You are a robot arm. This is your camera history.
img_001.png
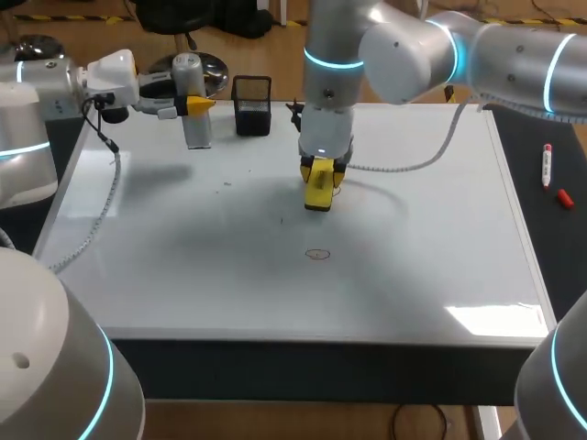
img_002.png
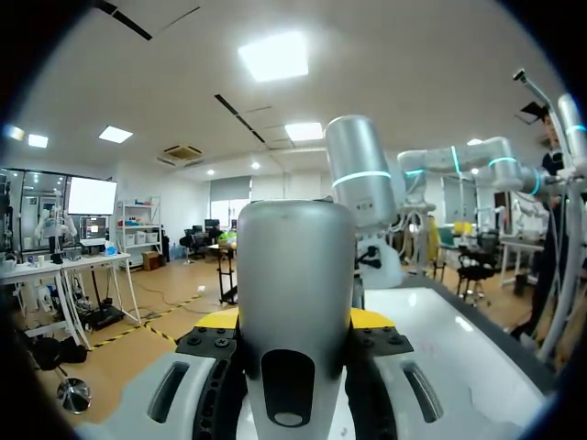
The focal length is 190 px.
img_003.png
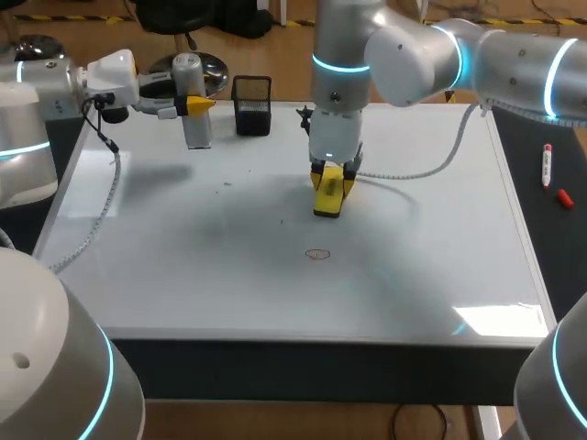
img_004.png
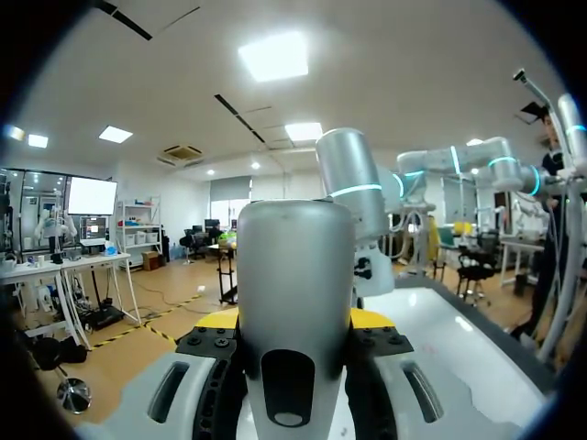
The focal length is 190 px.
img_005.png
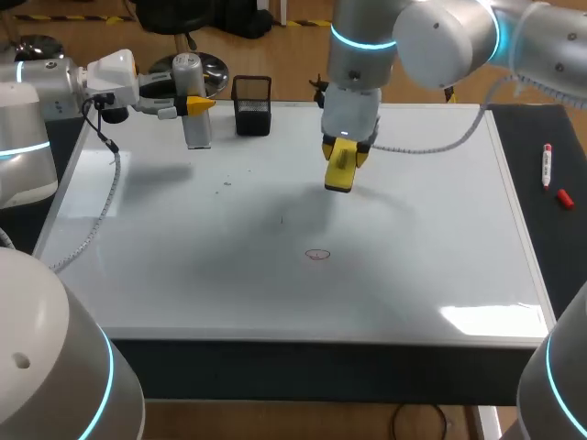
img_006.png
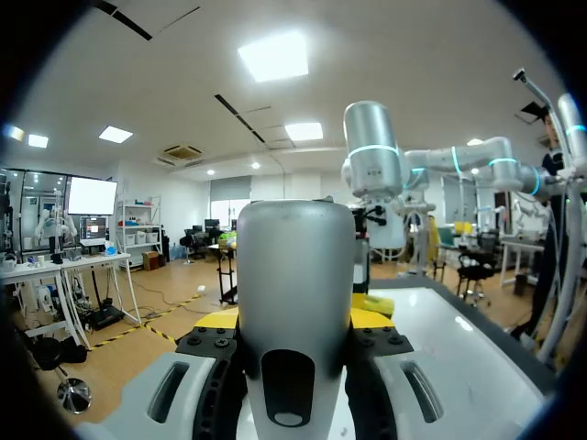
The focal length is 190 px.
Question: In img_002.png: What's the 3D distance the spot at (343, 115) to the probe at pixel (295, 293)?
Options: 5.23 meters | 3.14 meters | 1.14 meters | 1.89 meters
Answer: 3.14 meters

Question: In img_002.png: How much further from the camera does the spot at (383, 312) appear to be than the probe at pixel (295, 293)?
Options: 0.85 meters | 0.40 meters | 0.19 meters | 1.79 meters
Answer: 0.40 meters

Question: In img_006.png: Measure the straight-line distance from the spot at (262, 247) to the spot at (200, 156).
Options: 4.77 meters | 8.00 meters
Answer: 4.77 meters

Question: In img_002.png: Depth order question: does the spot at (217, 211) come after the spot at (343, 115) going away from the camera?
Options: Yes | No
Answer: Yes

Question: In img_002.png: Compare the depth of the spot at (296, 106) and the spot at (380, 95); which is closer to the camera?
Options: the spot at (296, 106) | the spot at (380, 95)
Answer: the spot at (380, 95)

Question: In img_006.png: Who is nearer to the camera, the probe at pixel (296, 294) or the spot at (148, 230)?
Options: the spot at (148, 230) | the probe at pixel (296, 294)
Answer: the probe at pixel (296, 294)

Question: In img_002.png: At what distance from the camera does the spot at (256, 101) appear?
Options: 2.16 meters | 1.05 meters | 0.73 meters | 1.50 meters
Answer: 2.16 meters

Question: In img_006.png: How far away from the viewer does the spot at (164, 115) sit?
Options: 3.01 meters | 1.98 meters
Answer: 1.98 meters

